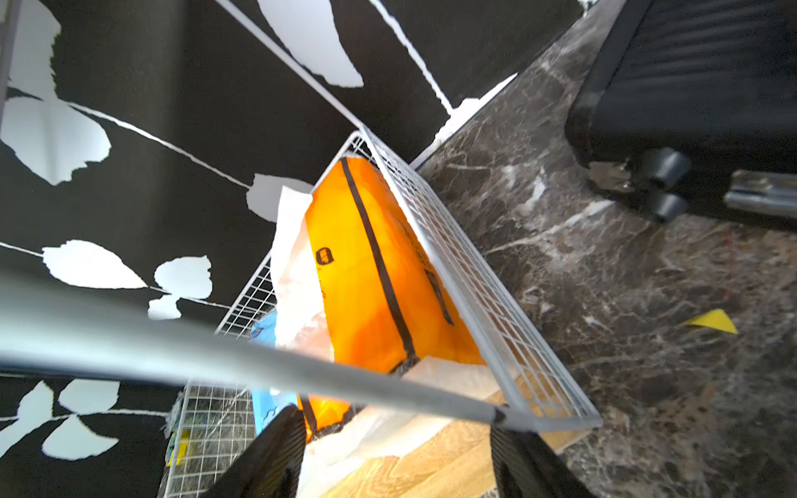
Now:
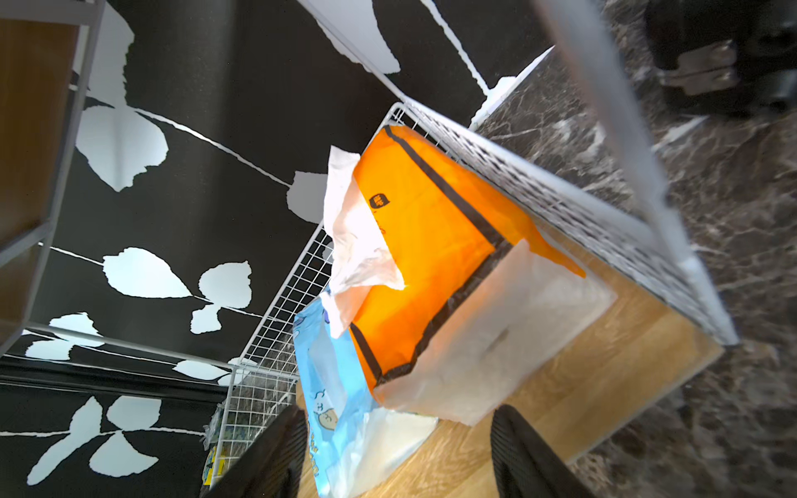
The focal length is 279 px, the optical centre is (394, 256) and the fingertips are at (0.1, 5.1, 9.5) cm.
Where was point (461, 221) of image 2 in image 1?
[387, 315]
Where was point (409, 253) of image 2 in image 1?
[342, 328]
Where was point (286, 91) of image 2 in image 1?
[241, 97]
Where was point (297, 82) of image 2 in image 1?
[253, 90]
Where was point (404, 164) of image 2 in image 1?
[352, 219]
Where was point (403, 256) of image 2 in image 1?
[337, 329]
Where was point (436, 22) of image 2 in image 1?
[400, 42]
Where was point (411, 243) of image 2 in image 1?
[345, 318]
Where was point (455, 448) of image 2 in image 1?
[387, 473]
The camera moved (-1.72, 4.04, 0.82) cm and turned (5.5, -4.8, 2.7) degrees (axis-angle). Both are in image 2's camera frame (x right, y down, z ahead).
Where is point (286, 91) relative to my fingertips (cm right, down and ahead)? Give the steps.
In image 1: (241, 97)
Lens distortion: small
With the camera's turn undone = (241, 97) rotated by (-5.5, 4.8, -2.7) degrees = (270, 142)
Disparity in y = 142 - 91 = 51 px
Pixels from centre = 142 - 256 = -114 px
Depth = (focal length * move down - pixels from centre * move ahead) / disparity = (279 * 4.04 - (-114) * 0.82) / 51 = (1127.16 - (-93.48)) / 51 = 1220.64 / 51 = 23.9 cm
Right of the camera ≈ -9.2 cm
Down from the camera ≈ -13.2 cm
From the fingertips = (right, down, depth) - fingertips = (-9.2, -13.2, 23.9) - (0.1, 5.1, 9.5) = (-9.3, -18.3, 14.4) cm
Between the fingers? no
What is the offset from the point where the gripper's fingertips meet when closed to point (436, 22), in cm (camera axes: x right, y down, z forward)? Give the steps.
In image 1: (400, 42)
Lens distortion: small
With the camera's turn undone = (400, 42) rotated by (-5.5, 4.8, -2.7) degrees = (413, 80)
Disparity in y = 80 - 22 = 58 px
Pixels from centre = 80 - 256 = -176 px
Depth = (focal length * move down - pixels from centre * move ahead) / disparity = (279 * 4.04 - (-176) * 0.82) / 58 = (1127.16 - (-144.32)) / 58 = 1271.48 / 58 = 21.9 cm
Right of the camera ≈ 3.3 cm
Down from the camera ≈ -17.2 cm
From the fingertips = (right, down, depth) - fingertips = (3.3, -17.2, 21.9) - (0.1, 5.1, 9.5) = (3.2, -22.3, 12.4) cm
Between the fingers? no
